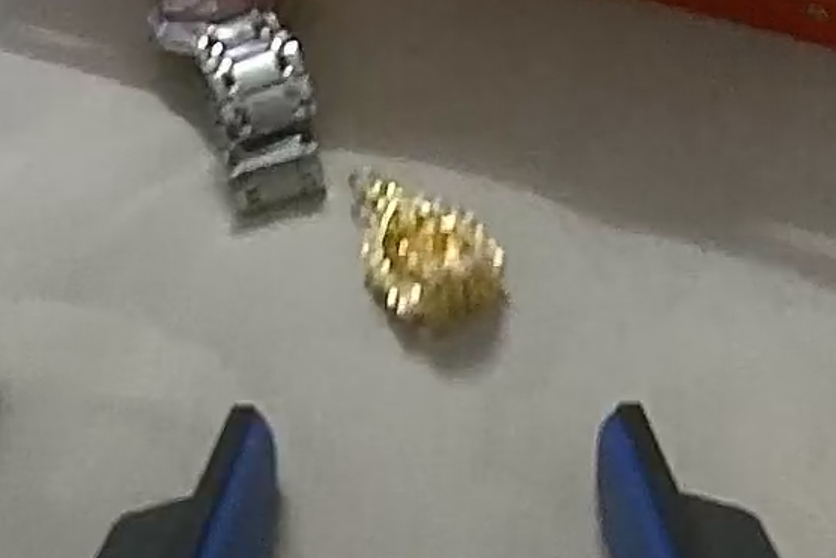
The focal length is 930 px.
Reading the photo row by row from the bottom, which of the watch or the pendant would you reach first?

the pendant

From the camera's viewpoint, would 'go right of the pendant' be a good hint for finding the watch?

no

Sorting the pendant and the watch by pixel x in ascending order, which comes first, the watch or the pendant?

the watch

